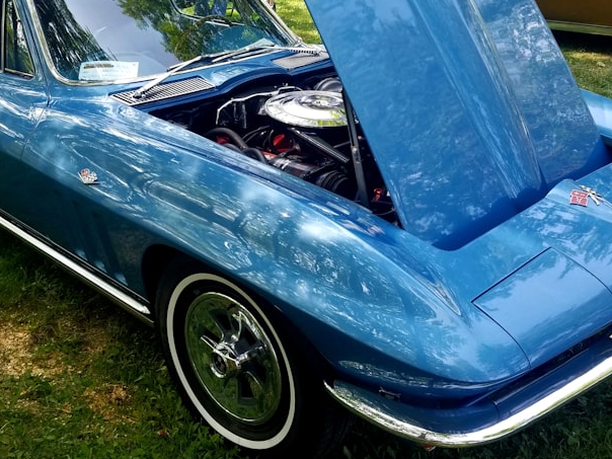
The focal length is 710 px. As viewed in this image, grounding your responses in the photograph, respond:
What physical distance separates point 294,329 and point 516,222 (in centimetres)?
79

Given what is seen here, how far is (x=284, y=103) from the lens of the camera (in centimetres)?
286

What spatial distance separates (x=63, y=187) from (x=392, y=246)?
1.35 metres

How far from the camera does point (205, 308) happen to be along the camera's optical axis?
93.1 inches

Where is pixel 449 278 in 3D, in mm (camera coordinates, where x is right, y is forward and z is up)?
(387, 1997, -131)

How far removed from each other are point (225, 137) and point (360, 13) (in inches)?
32.4

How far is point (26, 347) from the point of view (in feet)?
9.95

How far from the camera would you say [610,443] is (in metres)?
2.56

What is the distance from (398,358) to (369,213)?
55cm

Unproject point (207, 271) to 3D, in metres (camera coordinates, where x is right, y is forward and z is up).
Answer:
(-0.32, 2.25, -0.13)

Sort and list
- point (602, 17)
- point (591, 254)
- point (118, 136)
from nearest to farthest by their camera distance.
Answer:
1. point (591, 254)
2. point (118, 136)
3. point (602, 17)

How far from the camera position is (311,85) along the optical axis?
10.9 ft

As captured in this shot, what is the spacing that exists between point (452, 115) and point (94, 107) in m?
1.38

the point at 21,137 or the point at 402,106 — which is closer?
the point at 402,106

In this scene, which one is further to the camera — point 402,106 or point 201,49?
point 201,49

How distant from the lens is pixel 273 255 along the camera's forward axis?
206 centimetres

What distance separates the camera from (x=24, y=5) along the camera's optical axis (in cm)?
309

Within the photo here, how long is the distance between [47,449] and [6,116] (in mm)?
1442

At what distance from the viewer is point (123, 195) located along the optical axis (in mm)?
2447

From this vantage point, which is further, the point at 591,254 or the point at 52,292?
the point at 52,292

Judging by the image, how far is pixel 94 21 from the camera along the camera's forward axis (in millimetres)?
3116

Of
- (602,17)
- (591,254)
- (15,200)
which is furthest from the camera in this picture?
(602,17)

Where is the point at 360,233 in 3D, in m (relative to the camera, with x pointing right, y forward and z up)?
(0.15, 2.06, -0.01)
